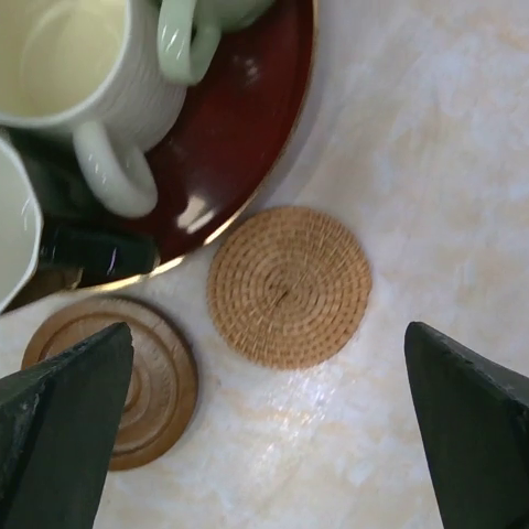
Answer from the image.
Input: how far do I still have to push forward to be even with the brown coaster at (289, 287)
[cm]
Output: 9.8 cm
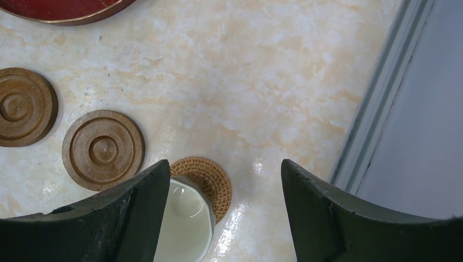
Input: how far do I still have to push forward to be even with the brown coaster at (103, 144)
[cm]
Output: 11.4 cm
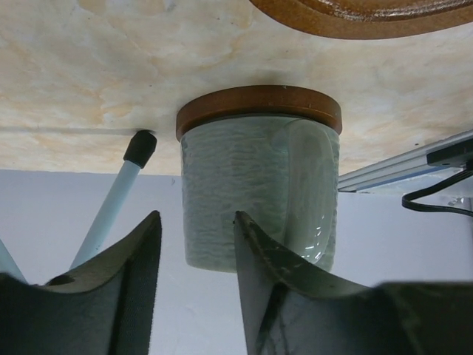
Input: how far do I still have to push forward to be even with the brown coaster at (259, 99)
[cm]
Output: 5.8 cm
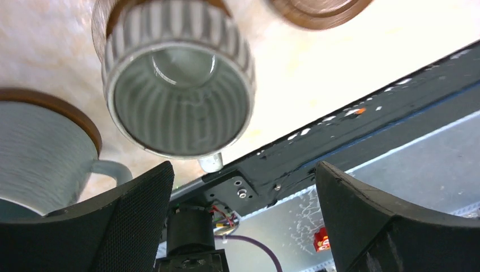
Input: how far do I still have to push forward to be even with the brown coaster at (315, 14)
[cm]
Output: 12.6 cm
